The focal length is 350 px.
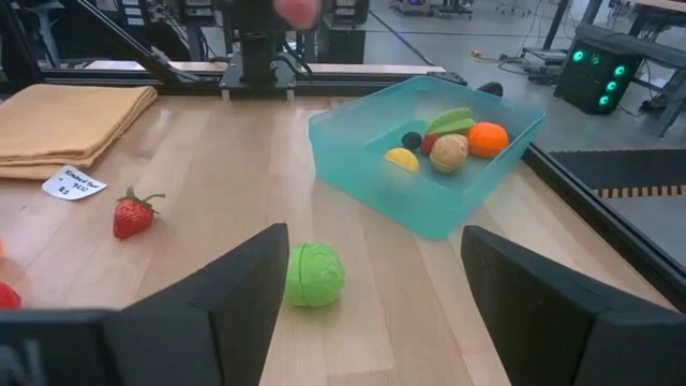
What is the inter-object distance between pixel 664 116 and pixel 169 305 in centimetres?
341.4

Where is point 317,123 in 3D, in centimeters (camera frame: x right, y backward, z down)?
(-2.7, -38.9, -7.3)

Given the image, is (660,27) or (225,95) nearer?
(225,95)

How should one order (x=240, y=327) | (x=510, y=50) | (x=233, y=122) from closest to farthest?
(x=240, y=327) → (x=233, y=122) → (x=510, y=50)

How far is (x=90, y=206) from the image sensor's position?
1.131 ft

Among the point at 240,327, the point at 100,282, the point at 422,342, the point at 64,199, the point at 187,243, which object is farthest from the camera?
the point at 64,199

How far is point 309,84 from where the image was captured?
2.003 feet

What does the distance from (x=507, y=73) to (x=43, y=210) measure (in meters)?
3.823

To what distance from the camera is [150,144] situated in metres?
0.448

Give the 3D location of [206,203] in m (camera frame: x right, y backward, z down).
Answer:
(-0.140, -0.359, 0.014)

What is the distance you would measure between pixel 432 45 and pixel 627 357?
4.209 metres

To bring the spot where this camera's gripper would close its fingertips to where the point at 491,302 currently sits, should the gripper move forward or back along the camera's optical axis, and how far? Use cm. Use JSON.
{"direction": "back", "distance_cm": 2.0}

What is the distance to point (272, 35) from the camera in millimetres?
552

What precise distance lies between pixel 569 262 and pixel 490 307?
29.3 cm

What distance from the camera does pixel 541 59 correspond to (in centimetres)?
339.9

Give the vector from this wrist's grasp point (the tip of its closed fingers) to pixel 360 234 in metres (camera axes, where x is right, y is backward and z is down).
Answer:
(0.008, -0.229, 0.025)

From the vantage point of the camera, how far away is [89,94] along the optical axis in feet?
1.681

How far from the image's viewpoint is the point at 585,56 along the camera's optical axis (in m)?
2.711

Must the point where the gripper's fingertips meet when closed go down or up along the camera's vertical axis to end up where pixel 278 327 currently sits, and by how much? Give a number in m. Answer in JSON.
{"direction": "down", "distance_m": 0.082}

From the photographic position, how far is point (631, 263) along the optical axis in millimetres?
321

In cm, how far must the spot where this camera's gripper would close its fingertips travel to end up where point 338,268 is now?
16.0

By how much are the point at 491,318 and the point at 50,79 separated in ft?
2.388

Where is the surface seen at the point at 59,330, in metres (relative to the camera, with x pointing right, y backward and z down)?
(-0.028, -0.034, 0.014)

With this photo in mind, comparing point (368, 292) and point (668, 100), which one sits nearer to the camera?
point (368, 292)

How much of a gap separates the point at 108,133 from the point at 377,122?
33.6 centimetres

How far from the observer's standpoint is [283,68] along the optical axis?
2.079 ft

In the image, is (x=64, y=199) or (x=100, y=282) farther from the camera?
(x=64, y=199)
